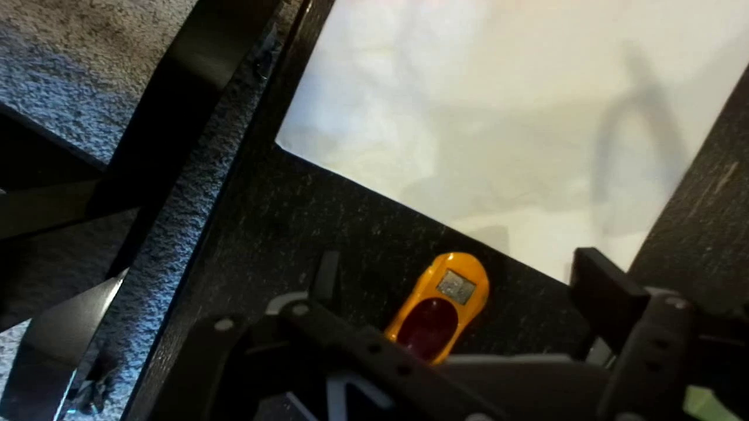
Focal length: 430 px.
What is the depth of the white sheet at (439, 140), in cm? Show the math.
Real span ≈ 18.4 cm
Edge pixels: (275, 140), (704, 140)
Span in pixels = 704 - 275 = 429 px
Distance from the camera = focal length * real span / span in pixels = 430 * 18.4 / 429 = 18.4 cm
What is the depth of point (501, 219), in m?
0.190
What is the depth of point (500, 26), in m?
0.177
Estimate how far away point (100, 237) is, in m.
0.409
